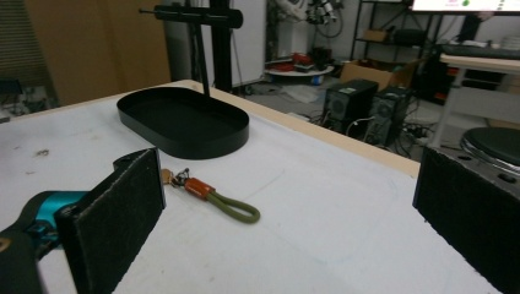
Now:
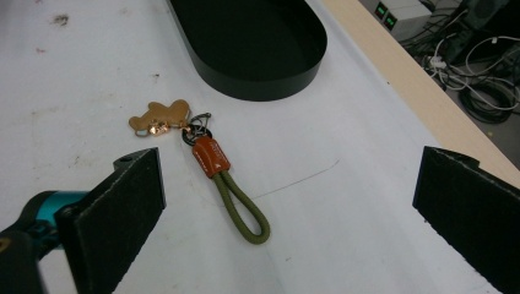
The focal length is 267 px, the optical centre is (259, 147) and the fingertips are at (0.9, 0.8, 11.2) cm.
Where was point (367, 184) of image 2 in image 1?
[307, 175]
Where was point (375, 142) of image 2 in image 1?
[302, 156]
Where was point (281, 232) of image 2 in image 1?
[266, 212]
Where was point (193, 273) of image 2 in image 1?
[216, 253]
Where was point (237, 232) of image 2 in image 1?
[236, 221]
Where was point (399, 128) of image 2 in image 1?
[312, 147]
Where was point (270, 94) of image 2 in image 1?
[222, 150]
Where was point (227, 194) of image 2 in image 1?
[220, 201]
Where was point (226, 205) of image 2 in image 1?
[222, 209]
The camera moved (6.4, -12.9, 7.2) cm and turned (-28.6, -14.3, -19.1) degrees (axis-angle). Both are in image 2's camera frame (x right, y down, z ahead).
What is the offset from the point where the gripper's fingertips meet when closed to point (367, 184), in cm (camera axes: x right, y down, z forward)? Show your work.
In image 1: (307, 175)
Lens distortion: small
Corrected for the turn = (307, 175) rotated by (28.6, 14.3, 19.1) degrees = (397, 64)
Parallax in y = 64 - 184 = -120 px
Pixels from centre = 64 - 147 = -83 px
Depth = (focal length * move down - pixels from centre * move ahead) / parallax = (267 * (-12.9) - (-83) * 7.2) / (-120) = (-3444.3 - (-597.6)) / (-120) = -2846.7 / (-120) = 23.7 cm
Right of the camera = (x - centre x) * depth / focal length = (367 - 259) * 23.7 / 267 = 9.6 cm
Down from the camera = (y - centre y) * depth / focal length = (184 - 147) * 23.7 / 267 = 3.3 cm
Offset = (right, down, depth) - fingertips = (9.6, 3.3, 23.7) - (0.9, 0.8, 11.2) = (8.7, 2.5, 12.5) cm
Is that point where the fingertips would close? no
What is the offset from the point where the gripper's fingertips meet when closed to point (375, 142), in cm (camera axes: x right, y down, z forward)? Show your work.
In image 1: (302, 156)
Lens distortion: small
Corrected for the turn = (302, 156) rotated by (28.6, 14.3, 19.1) degrees = (402, 40)
Parallax in y = 40 - 142 = -102 px
Pixels from centre = 40 - 147 = -107 px
Depth = (focal length * move down - pixels from centre * move ahead) / parallax = (267 * (-12.9) - (-107) * 7.2) / (-102) = (-3444.3 - (-770.4)) / (-102) = -2673.9 / (-102) = 26.2 cm
Right of the camera = (x - centre x) * depth / focal length = (375 - 259) * 26.2 / 267 = 11.4 cm
Down from the camera = (y - centre y) * depth / focal length = (142 - 147) * 26.2 / 267 = -0.5 cm
Offset = (right, down, depth) - fingertips = (11.4, -0.5, 26.2) - (0.9, 0.8, 11.2) = (10.5, -1.3, 15.0) cm
Is that point where the fingertips would close? no
